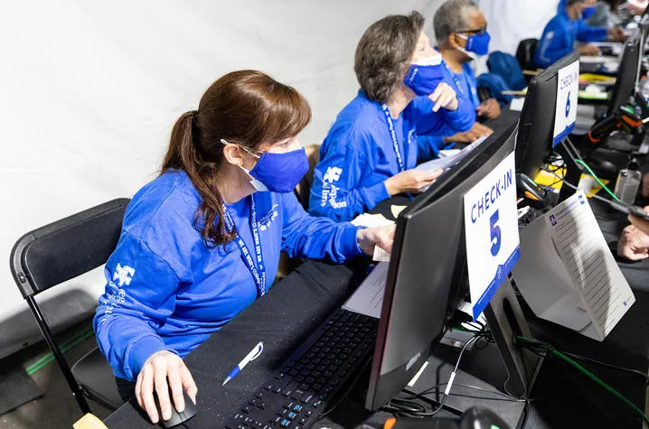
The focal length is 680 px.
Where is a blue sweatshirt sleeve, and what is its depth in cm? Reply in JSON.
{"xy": [133, 305], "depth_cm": 137.5}
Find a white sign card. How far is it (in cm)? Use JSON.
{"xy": [491, 232], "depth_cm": 111.4}
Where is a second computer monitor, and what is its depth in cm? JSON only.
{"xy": [427, 271], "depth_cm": 101.9}
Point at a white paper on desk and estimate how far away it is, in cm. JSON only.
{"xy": [571, 270], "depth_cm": 137.6}
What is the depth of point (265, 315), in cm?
149.6
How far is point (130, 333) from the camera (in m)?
1.311
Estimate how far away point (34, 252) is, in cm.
165.8
